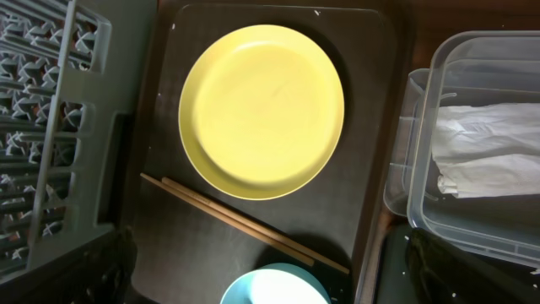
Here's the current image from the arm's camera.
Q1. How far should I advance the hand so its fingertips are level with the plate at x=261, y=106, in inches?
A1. 9.0 inches.

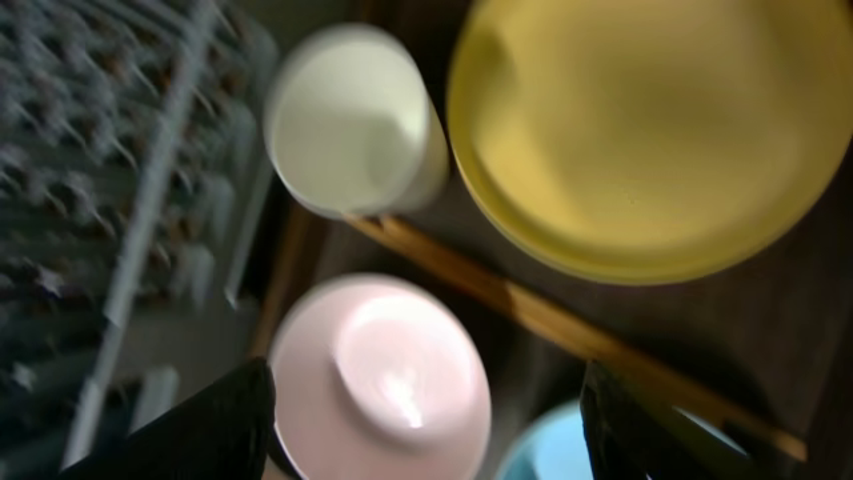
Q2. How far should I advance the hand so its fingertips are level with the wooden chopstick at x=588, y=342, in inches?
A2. 4.6 inches.

